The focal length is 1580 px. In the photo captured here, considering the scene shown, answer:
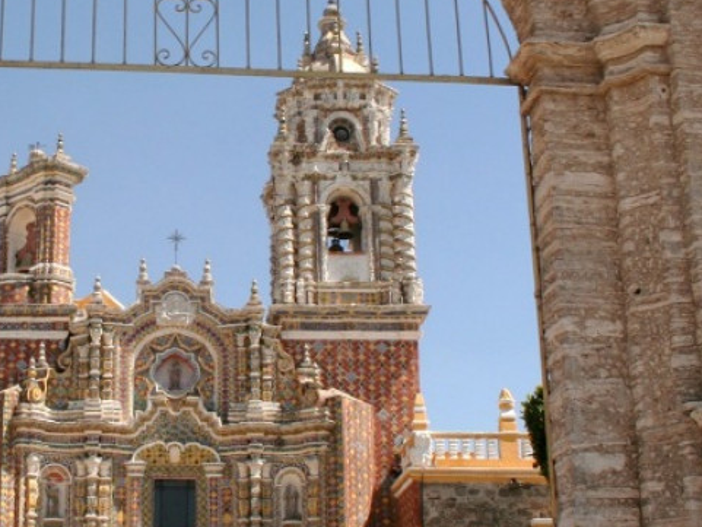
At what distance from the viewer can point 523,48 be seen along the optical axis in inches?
358

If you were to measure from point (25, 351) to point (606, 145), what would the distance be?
30354mm

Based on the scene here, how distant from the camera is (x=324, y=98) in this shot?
41.7 metres

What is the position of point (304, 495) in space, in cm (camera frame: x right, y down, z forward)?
(-107, 527, 3612)

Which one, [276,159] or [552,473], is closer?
[552,473]

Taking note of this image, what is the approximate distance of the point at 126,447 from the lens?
1436 inches

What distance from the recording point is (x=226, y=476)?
3651 cm

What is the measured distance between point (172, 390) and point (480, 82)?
29.8 meters

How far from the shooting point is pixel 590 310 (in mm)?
8648

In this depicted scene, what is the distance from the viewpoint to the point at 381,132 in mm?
41661

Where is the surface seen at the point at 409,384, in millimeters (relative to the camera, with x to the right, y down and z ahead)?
(1358, 2869, 37904)

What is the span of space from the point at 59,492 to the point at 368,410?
7411 millimetres

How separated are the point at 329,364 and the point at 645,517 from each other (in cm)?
3006

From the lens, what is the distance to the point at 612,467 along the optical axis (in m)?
8.36

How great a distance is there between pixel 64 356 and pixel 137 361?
5.83 ft

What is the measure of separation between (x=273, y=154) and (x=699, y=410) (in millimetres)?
33387

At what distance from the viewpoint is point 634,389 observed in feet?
27.9

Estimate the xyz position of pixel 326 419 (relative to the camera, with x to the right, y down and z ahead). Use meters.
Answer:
(-0.58, 3.59, 36.53)

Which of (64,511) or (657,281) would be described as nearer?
(657,281)

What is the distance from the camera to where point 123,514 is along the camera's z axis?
35.9 meters
